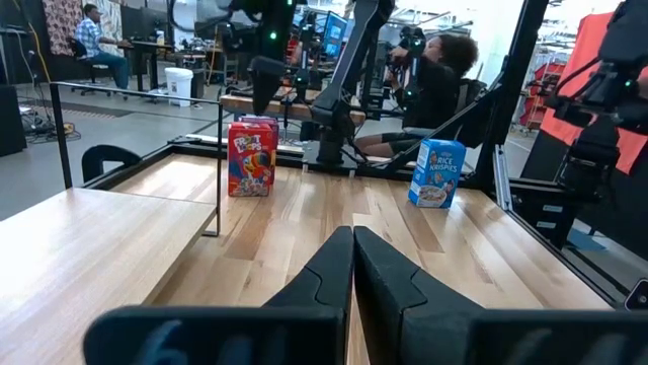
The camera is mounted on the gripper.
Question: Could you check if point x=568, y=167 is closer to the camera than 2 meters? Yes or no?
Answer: yes

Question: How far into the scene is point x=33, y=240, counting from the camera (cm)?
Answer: 31.3

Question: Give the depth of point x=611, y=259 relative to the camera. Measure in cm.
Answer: 241.1

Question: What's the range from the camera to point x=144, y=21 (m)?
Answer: 4.437

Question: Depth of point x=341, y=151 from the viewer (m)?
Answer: 0.772

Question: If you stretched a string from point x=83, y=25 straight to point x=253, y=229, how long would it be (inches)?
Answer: 197.9

